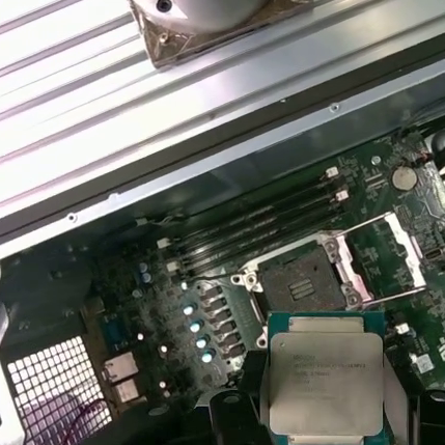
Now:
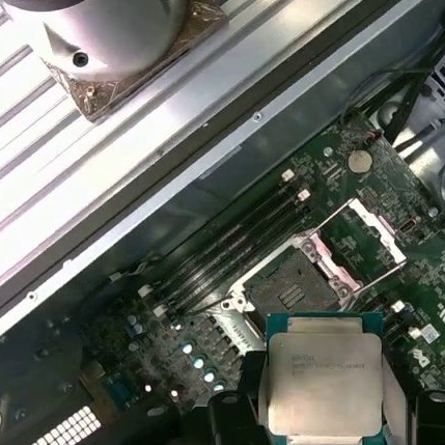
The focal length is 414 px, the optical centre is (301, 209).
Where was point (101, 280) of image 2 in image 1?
[127, 221]
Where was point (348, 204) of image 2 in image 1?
[383, 217]
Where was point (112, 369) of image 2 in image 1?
[111, 309]
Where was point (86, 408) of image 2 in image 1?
[79, 338]
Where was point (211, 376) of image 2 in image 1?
[203, 342]
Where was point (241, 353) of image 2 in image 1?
[237, 329]
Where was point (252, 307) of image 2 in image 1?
[261, 289]
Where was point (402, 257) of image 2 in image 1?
[422, 283]
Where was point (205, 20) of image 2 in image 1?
[292, 0]
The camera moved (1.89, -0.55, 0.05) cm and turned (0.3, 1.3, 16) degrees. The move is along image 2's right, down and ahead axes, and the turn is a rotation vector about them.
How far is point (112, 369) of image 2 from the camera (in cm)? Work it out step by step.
Match in image 1: (111, 309)
Lens distortion: small
Corrected for the turn = (111, 309) rotated by (-0.3, -1.3, -16) degrees = (135, 363)
Parallax in x = 135 − 112 = 23 px
Pixels from centre = 135 − 301 = -166 px
Depth = (focal length × move right − pixels from centre × move ahead) ÷ parallax = (414 × 1.89 − (-166) × 0.05) ÷ 23 = (782.46 − (-8.3)) ÷ 23 = 790.76 ÷ 23 = 34.4 cm
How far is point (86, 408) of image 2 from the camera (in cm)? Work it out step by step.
Match in image 1: (79, 338)
Lens distortion: small
Corrected for the turn = (79, 338) rotated by (-0.3, -1.3, -16) degrees = (112, 400)
Parallax in x = 112 − 86 = 26 px
Pixels from centre = 112 − 301 = -189 px
Depth = (focal length × move right − pixels from centre × move ahead) ÷ parallax = (414 × 1.89 − (-189) × 0.05) ÷ 26 = (782.46 − (-9.45)) ÷ 26 = 791.91 ÷ 26 = 30.5 cm
